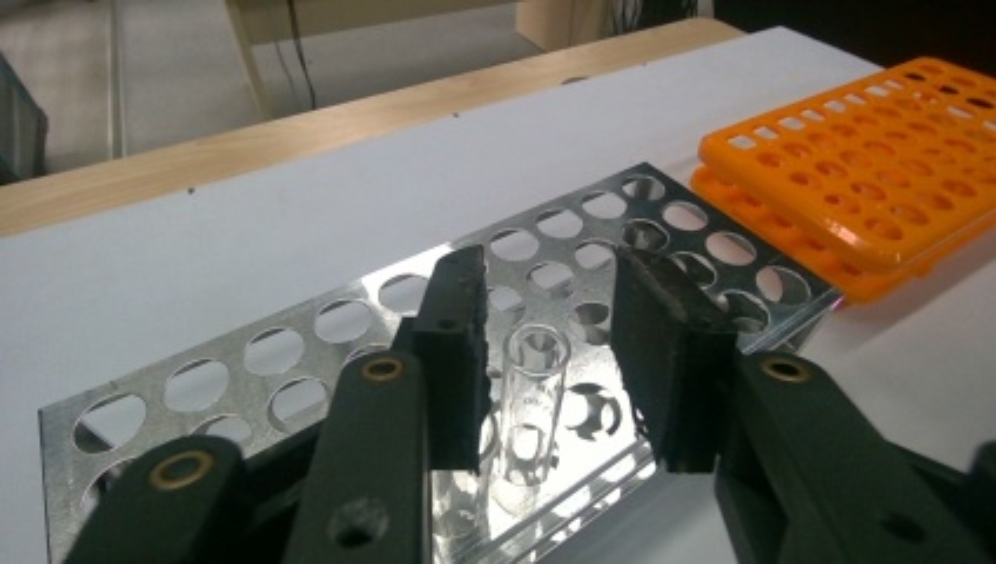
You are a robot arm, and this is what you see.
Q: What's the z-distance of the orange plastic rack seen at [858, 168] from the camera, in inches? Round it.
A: ~11 inches
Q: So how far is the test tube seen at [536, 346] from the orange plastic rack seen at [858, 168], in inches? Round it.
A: ~9 inches
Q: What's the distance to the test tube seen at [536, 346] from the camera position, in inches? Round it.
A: ~6 inches
